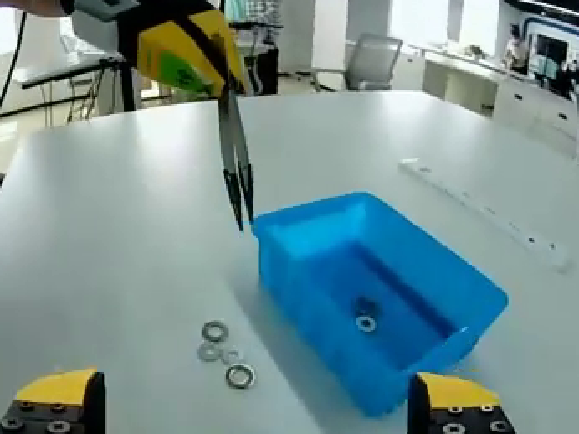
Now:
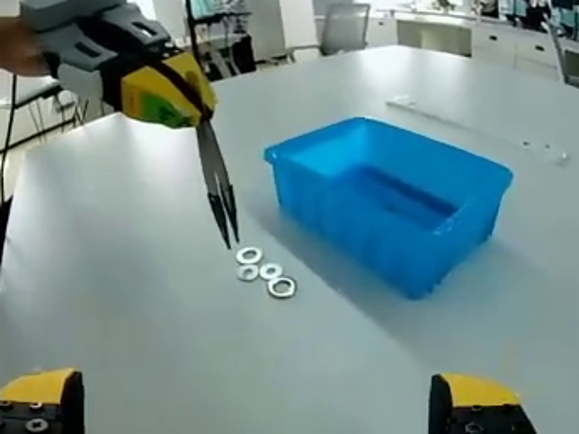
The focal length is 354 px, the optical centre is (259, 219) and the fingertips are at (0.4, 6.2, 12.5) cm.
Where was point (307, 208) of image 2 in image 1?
[285, 293]
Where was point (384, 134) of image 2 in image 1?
[384, 217]
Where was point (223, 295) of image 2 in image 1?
[180, 368]
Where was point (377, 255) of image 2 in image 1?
[344, 367]
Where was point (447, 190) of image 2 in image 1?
[436, 295]
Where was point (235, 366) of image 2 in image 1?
out of view
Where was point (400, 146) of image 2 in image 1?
[399, 235]
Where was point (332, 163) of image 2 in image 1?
[323, 240]
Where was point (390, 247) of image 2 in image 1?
[358, 365]
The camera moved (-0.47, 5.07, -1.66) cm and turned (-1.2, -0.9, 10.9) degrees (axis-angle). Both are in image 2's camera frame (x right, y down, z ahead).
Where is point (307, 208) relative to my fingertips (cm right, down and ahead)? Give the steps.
Match in image 1: (285, 293)
Lens distortion: small
Without the rotation = (285, 293) rotated by (1.2, 0.9, -10.9) degrees = (303, 279)
Disparity in y = 279 − 208 = 71 px
Pixels from centre = 279 − 219 = 60 px
Depth = (focal length × move down − pixels from centre × move ahead) / disparity = (354 × 5.07 − 60 × (-1.66)) / 71 = (1794.78 − (-99.6)) / 71 = 1894.38 / 71 = 26.7 cm
Right of the camera = (x − centre x) × depth / focal length = (307 − 259) × 26.7 / 354 = 3.6 cm
Down from the camera = (y − centre y) × depth / focal length = (208 − 219) × 26.7 / 354 = -0.8 cm
Offset = (right, down, depth) − fingertips = (3.6, -0.8, 26.7) − (0.4, 6.2, 12.5) = (3.2, -7.0, 14.2) cm
Would the fingertips close on that exact spot? no
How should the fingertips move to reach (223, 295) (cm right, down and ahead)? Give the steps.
Match in image 1: (180, 368)
Lens distortion: too large to triangulate
Depth by eye ≈ 23.0 cm
Right of the camera ≈ -2.4 cm
Down from the camera ≈ 5.1 cm
Offset = (right, down, depth) − fingertips = (-2.4, 5.1, 23.0) − (0.4, 6.2, 12.5) = (-2.8, -1.1, 10.5) cm
Would the fingertips close on that exact spot? no
